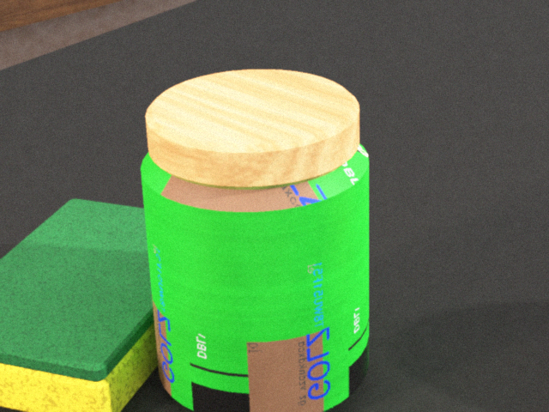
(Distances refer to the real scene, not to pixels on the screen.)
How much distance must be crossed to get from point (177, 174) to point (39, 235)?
12.9 cm

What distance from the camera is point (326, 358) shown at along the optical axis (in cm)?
40.1

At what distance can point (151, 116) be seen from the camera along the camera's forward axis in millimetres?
389

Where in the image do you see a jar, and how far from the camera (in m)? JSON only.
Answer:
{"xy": [258, 241], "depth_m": 0.375}

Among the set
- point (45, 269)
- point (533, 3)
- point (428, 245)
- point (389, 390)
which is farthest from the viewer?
point (533, 3)

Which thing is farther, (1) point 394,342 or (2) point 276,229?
(1) point 394,342

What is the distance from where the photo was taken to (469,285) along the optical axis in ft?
1.615

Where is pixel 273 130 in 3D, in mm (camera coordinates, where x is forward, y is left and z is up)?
(375, 0, 23)

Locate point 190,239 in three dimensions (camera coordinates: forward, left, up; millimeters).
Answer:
(381, 26, -10)

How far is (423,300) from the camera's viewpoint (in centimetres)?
48.3

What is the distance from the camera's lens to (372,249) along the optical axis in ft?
1.712

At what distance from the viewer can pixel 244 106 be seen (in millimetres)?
393

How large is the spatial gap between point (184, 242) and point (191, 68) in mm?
360

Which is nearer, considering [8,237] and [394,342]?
[394,342]

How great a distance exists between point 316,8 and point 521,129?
0.238 metres

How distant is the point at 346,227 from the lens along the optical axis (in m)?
0.388

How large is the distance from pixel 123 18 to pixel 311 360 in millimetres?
3273

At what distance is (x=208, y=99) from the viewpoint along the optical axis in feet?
1.310
